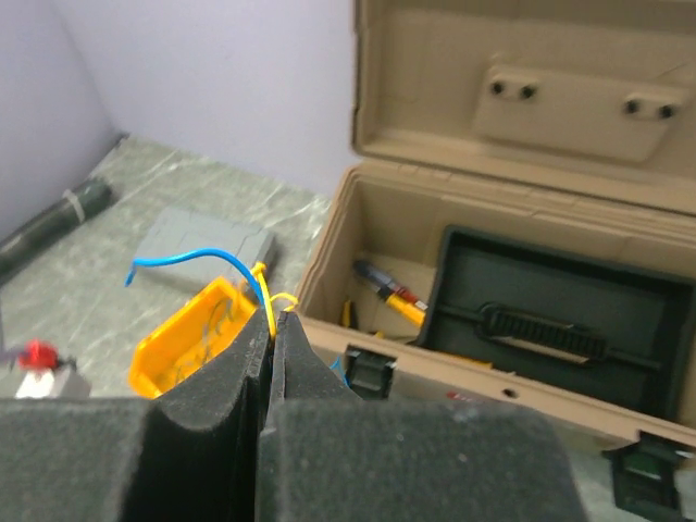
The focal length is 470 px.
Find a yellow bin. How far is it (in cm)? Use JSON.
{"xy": [202, 326], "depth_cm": 65.7}
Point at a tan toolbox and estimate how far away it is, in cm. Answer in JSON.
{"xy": [551, 165], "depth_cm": 53.2}
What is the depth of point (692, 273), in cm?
51.9
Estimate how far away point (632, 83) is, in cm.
43.4
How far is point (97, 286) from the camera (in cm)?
74.5
